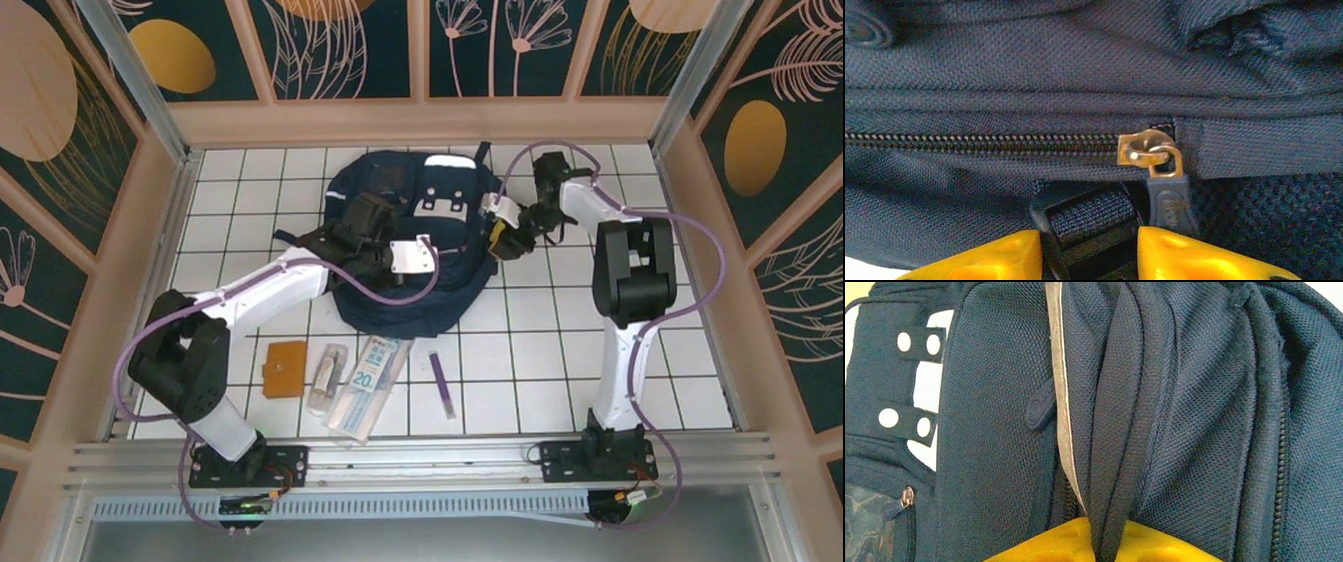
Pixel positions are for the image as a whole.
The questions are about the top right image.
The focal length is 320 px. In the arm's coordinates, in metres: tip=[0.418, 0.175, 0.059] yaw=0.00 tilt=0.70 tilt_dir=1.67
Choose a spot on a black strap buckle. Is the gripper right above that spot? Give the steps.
Black strap buckle: at (1085, 242)
Where the gripper would land: (1088, 245)
Error right in the image ≈ 0.000 m
Error up in the image ≈ 0.001 m
Image right, in the arm's axes = (cos(yaw), sin(yaw)) = (cos(0.00), sin(0.00)) = (1.000, 0.000)
Image up, in the arm's axes = (-sin(yaw), cos(yaw)) = (0.000, 1.000)
Move = error right × image right + error up × image up = 0.000 × (1.000, 0.000) + 0.001 × (0.000, 1.000) = (0.000, 0.001) m
Goal = tip + move = (0.418, 0.175) + (0.000, 0.001) = (0.418, 0.176) m
Length of the move = √(0.000² + 0.001²) = 0.001 m
Lined up (within 0.02 m)? 0.001 < 0.02, so yes
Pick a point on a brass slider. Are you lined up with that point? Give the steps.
Brass slider: at (1150, 148)
Where the gripper would land: (1088, 245)
Error right in the image ≈ 0.019 m
Error up in the image ≈ 0.027 m
Image right, in the arm's axes = (cos(yaw), sin(yaw)) = (cos(0.00), sin(0.00)) = (1.000, 0.000)
Image up, in the arm's axes = (-sin(yaw), cos(yaw)) = (0.000, 1.000)
Move = error right × image right + error up × image up = 0.019 × (1.000, 0.000) + 0.027 × (0.000, 1.000) = (0.019, 0.027) m
Goal = tip + move = (0.418, 0.175) + (0.019, 0.027) = (0.437, 0.202) m
Length of the move = √(0.019² + 0.027²) = 0.033 m
Lined up (within 0.02 m)? 0.033 ≥ 0.02, so no
